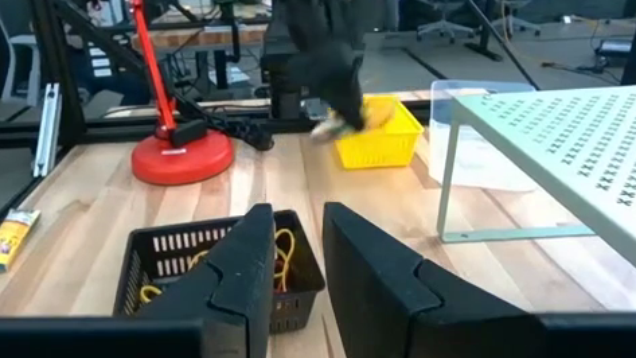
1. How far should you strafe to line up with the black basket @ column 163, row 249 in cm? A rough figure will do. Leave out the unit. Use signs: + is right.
-10
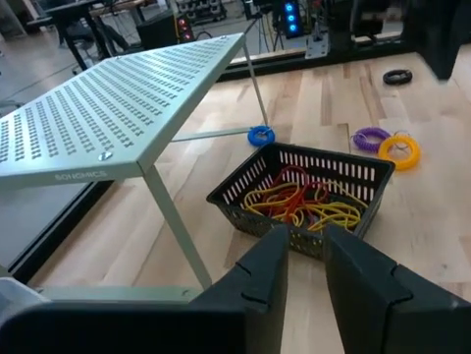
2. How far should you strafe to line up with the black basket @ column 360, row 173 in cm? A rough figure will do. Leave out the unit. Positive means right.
7
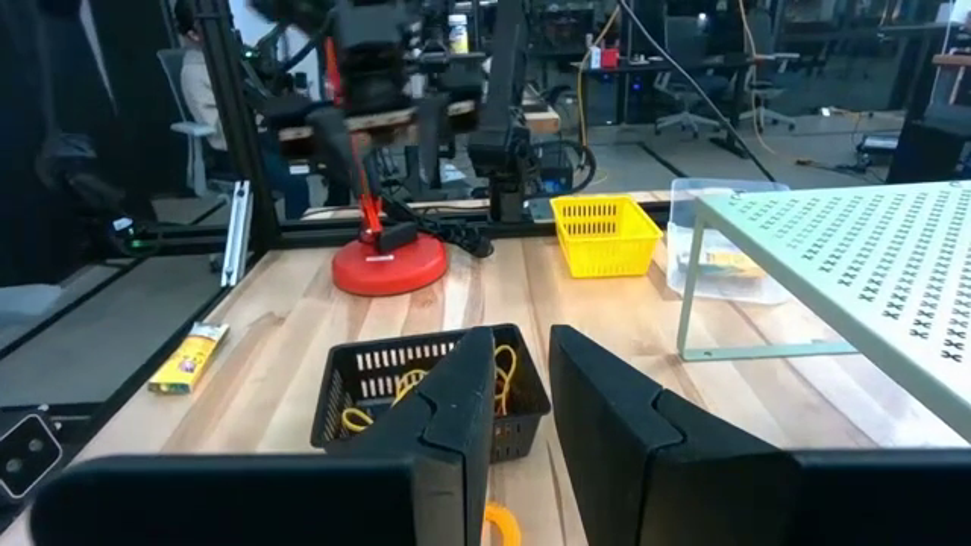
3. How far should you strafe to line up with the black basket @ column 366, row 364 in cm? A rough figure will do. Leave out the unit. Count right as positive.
-11
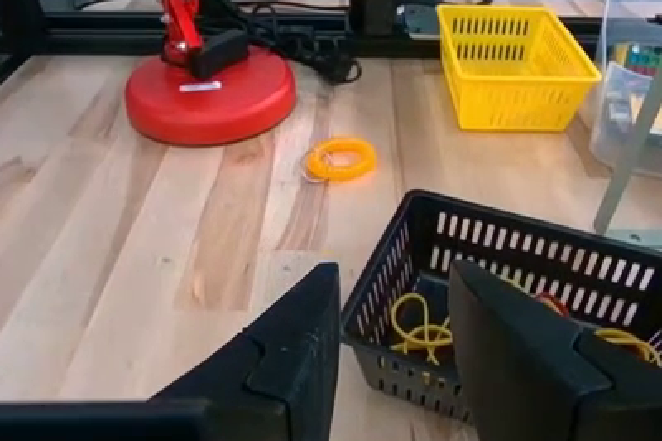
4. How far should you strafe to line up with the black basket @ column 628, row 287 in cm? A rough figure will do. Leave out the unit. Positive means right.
13
